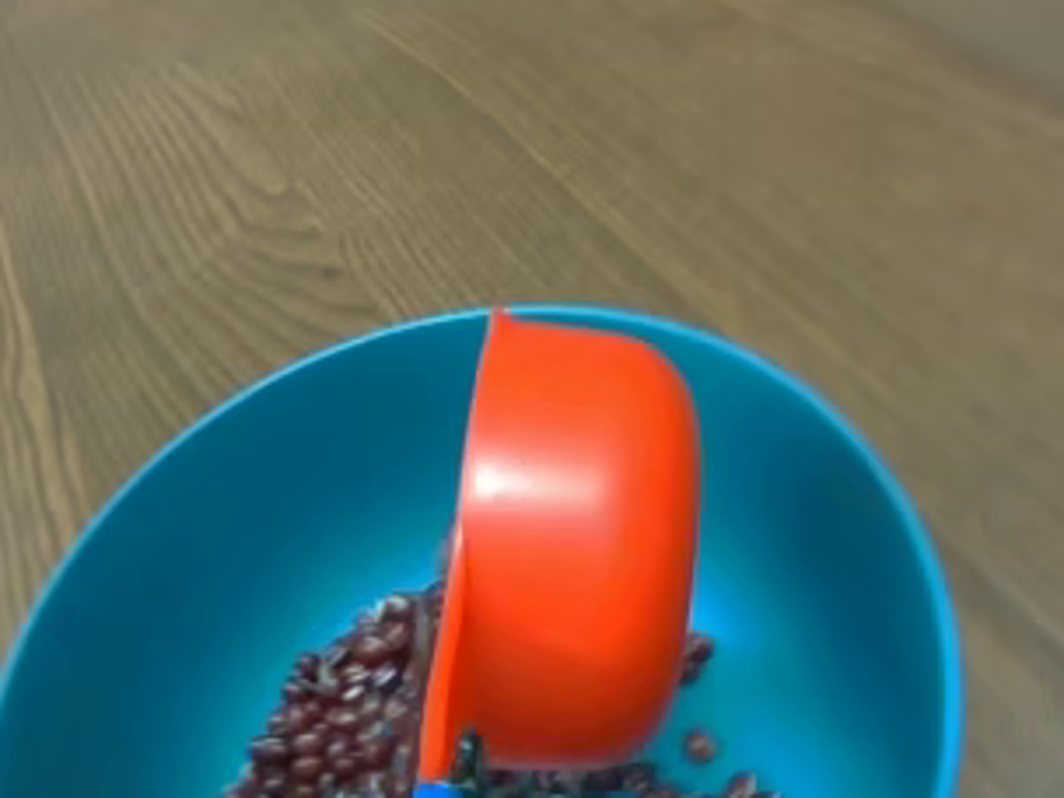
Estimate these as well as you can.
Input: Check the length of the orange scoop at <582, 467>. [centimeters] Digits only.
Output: 5.5
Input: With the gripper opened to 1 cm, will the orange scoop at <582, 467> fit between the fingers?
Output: nope
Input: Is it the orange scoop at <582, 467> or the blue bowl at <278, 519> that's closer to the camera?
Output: orange scoop
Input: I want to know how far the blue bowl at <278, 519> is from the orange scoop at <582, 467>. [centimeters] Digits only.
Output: 14.2
